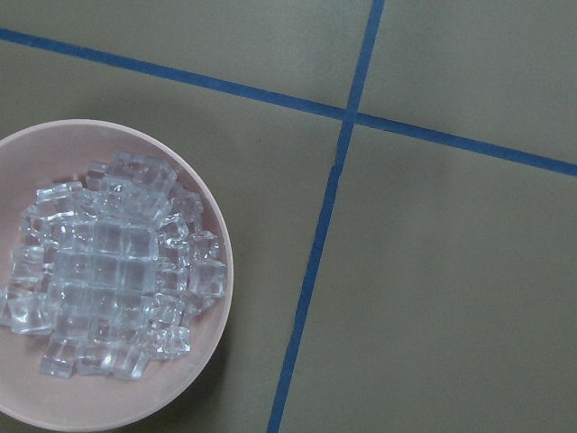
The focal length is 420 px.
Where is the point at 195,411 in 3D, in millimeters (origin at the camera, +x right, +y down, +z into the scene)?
(-82, 172, 364)

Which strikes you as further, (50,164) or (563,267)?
(563,267)

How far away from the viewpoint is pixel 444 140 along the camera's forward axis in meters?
0.364

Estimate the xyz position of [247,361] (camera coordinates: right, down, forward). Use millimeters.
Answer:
(-37, 128, 364)

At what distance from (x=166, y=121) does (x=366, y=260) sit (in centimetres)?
21.4

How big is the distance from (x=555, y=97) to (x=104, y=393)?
44.3 cm

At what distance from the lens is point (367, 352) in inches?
14.29

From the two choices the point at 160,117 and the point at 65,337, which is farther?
the point at 160,117

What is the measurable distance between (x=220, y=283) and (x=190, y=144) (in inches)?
5.20

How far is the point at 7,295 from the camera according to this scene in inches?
12.35

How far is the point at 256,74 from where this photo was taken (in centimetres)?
36.6

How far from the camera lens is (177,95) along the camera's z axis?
0.367 meters

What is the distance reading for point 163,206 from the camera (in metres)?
0.308

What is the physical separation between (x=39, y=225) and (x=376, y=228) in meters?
0.271

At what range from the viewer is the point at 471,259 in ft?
1.190

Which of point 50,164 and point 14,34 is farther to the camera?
point 14,34

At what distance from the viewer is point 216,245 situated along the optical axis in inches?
12.25

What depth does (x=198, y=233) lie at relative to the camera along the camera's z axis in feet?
1.035

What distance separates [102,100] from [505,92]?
1.160 ft

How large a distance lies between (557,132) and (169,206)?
33.4 centimetres

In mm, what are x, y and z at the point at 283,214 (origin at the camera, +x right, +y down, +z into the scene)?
(-5, -1, 365)
